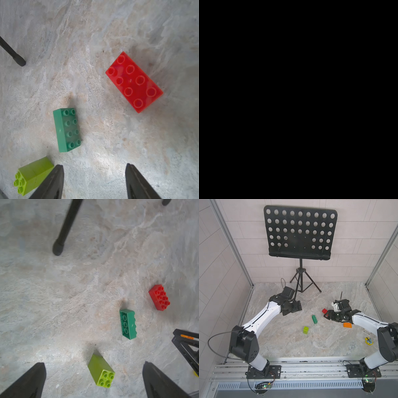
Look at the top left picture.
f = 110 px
Prompt: How far away is the dark green brick at x=67, y=130 from the hand's fingertips?
A. 9 cm
B. 1 cm
C. 2 cm
D. 5 cm
Response: A

Prompt: How far away is the red brick at x=134, y=81 from the hand's fingertips?
A. 9 cm
B. 19 cm
Response: A

